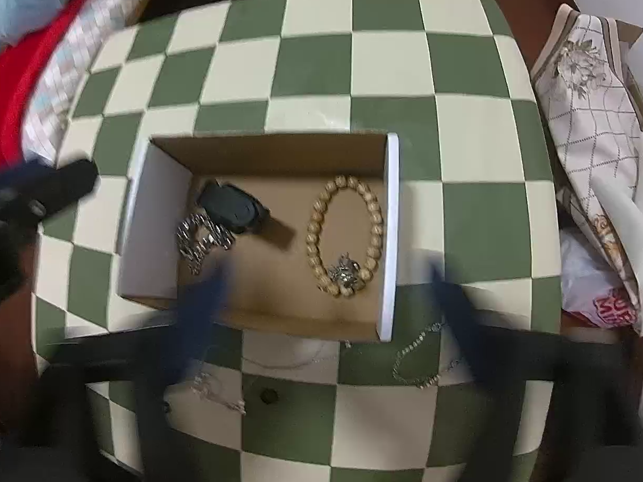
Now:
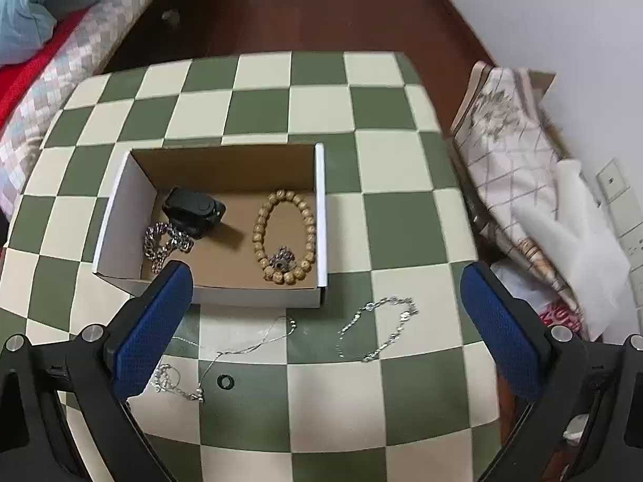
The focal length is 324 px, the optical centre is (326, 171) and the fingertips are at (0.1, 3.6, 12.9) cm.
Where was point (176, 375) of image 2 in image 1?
[218, 384]
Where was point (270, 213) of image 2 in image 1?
[327, 205]
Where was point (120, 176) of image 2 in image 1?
[141, 171]
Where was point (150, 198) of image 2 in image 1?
[183, 183]
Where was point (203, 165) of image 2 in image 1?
[241, 152]
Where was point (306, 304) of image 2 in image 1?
[364, 339]
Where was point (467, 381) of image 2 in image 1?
[520, 412]
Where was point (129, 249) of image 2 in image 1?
[160, 251]
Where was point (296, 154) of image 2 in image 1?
[362, 141]
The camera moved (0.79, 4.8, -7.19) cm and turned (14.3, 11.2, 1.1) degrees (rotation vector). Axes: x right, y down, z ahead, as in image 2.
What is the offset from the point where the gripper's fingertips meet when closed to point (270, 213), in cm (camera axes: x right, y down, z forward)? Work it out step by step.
Same point in image 1: (327, 205)
Lens distortion: small
Without the rotation = (327, 205) rotated by (-14.3, -11.2, -1.1) degrees = (262, 293)
Disparity in y = 293 - 213 = 80 px
Pixels from centre = 293 - 171 = 122 px
Depth = (focal length · move down - pixels from centre · move ahead) / disparity = (324 · 4.8 - 122 · (-7.19)) / 80 = (1555.2 - (-877.18)) / 80 = 2432.38 / 80 = 30.4 cm
Right of the camera = (x - centre x) · depth / focal length = (270 - 326) · 30.4 / 324 = -5.3 cm
Down from the camera = (y - centre y) · depth / focal length = (213 - 171) · 30.4 / 324 = 3.9 cm
From the fingertips = (right, down, depth) - fingertips = (-5.3, 3.9, 30.4) - (0.1, 3.6, 12.9) = (-5.4, 0.3, 17.5) cm
Between the fingers? no
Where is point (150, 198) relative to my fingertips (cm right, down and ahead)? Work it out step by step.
Same point in image 1: (183, 183)
Lens distortion: large, but it mostly cancels out here
Without the rotation = (183, 183) rotated by (-14.3, -11.2, -1.1) degrees = (91, 277)
Disparity in y = 277 - 198 = 79 px
Pixels from centre = 277 - 171 = 106 px
Depth = (focal length · move down - pixels from centre · move ahead) / disparity = (324 · 4.8 - 106 · (-7.19)) / 79 = (1555.2 - (-762.14)) / 79 = 2317.34 / 79 = 29.3 cm
Right of the camera ≈ -17.8 cm
Down from the camera ≈ 2.8 cm
From the fingertips = (right, down, depth) - fingertips = (-17.8, 2.8, 29.3) - (0.1, 3.6, 12.9) = (-17.9, -0.8, 16.4) cm
Between the fingers? no
